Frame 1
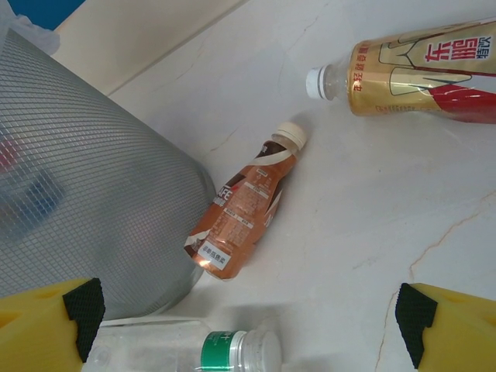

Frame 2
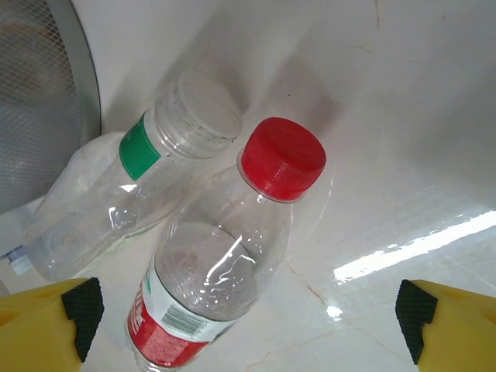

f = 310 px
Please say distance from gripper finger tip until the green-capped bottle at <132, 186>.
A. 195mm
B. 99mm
B
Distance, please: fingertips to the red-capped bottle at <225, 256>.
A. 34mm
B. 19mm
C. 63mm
C
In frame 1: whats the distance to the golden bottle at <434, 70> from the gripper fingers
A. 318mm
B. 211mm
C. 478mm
B
